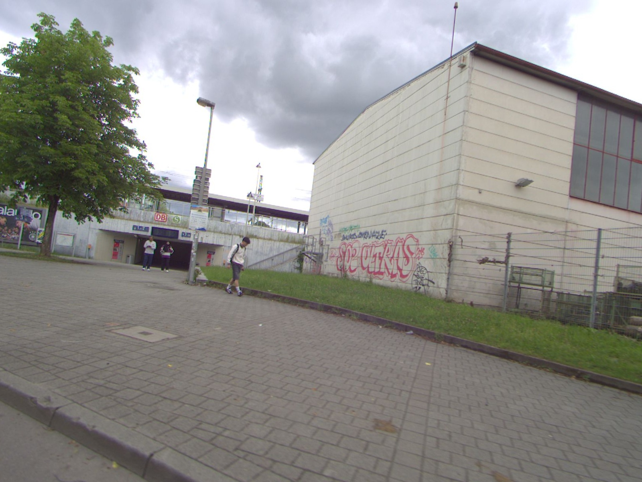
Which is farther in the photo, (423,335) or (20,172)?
(20,172)

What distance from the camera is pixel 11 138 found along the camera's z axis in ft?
49.3

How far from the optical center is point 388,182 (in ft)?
61.6

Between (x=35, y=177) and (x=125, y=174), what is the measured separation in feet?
14.2

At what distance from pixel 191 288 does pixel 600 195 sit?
52.4 ft

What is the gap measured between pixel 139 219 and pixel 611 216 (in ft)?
110

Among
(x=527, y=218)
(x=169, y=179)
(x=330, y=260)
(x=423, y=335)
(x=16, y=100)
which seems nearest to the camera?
(x=423, y=335)

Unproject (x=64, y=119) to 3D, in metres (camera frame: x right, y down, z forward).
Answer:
(-10.13, -4.61, 15.89)

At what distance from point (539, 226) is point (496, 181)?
2.48 m

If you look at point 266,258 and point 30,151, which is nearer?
point 30,151

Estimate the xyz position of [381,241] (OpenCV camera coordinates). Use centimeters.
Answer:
(287, 2, 1868)

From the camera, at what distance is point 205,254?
36.2 m

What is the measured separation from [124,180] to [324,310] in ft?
47.6

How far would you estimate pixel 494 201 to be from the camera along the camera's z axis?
46.6 ft

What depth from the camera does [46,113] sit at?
1726cm

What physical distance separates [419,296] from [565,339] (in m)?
6.02

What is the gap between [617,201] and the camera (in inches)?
632

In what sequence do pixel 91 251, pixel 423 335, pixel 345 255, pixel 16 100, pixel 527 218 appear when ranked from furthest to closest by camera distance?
pixel 91 251 → pixel 345 255 → pixel 16 100 → pixel 527 218 → pixel 423 335

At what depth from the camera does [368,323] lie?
27.6 feet

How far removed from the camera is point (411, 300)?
413 inches

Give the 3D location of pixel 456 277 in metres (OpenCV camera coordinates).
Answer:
(4.69, 1.21, 13.56)

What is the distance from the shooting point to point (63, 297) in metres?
7.07

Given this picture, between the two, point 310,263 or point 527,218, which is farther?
point 310,263
